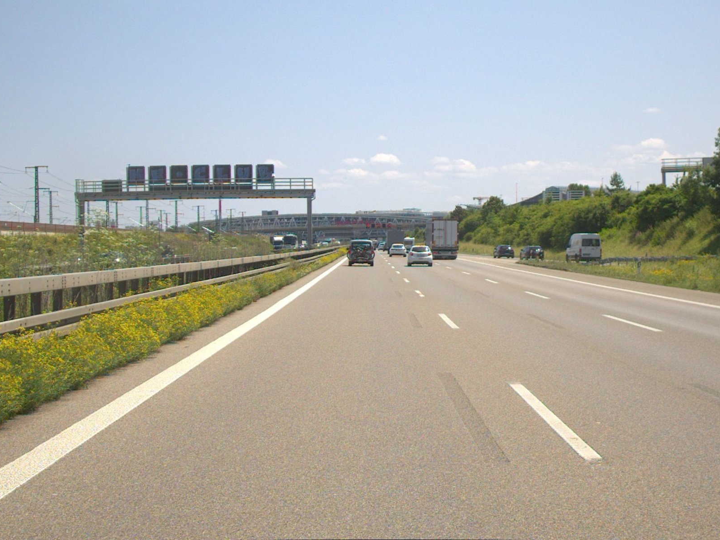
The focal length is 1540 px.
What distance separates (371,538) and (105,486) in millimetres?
2389

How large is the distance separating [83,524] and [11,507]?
0.82 metres

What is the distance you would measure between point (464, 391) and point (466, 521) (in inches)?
297

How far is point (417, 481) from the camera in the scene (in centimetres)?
982

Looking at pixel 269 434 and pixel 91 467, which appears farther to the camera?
pixel 269 434

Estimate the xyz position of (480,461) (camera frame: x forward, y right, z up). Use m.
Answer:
(10.98, 0.86, -1.35)

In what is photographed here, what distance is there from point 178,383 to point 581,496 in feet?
26.6

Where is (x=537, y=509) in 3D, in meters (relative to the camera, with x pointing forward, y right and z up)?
(8.88, 1.02, -1.37)

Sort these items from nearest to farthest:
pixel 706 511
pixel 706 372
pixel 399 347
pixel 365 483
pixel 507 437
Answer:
pixel 706 511
pixel 365 483
pixel 507 437
pixel 706 372
pixel 399 347

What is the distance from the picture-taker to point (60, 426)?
41.7 feet

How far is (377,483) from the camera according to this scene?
9866 mm

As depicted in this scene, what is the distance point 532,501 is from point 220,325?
19379 millimetres

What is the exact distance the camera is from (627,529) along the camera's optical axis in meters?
8.25

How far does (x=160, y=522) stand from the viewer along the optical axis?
8424mm

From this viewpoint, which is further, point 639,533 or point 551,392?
point 551,392

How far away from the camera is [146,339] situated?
1907 cm

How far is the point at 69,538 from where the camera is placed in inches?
313

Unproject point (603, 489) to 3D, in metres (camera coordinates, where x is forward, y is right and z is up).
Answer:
(9.66, 1.52, -1.37)

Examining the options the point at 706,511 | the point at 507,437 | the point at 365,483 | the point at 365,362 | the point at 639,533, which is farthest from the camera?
the point at 365,362

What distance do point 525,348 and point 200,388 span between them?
24.9 feet

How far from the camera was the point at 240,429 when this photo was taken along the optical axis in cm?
1269

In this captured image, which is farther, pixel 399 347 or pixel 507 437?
pixel 399 347

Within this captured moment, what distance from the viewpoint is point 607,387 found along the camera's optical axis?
652 inches
